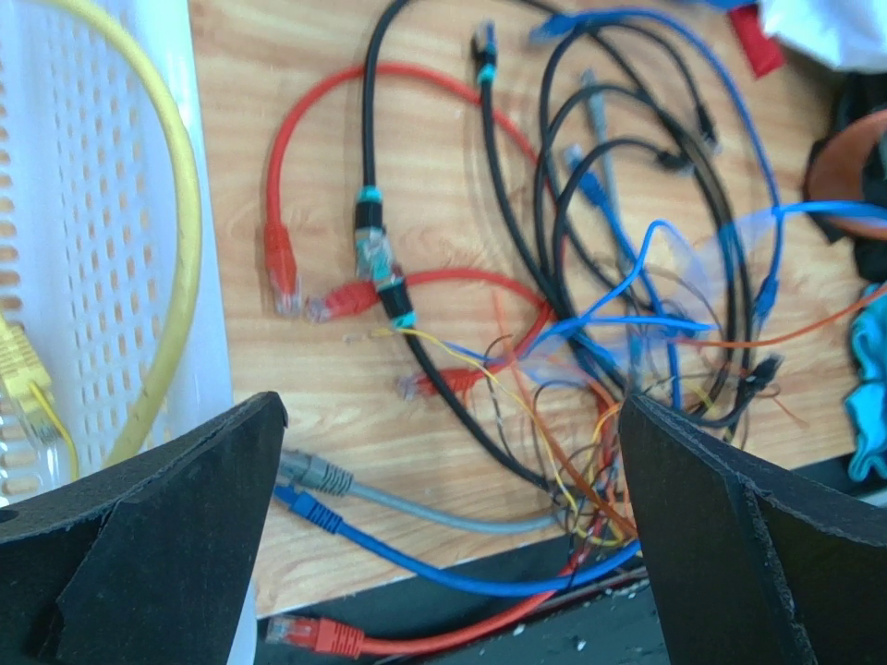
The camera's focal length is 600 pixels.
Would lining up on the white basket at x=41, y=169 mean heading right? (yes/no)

no

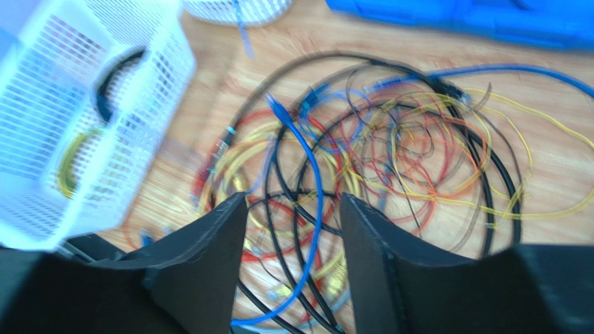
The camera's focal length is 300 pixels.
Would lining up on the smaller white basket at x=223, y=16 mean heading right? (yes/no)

no

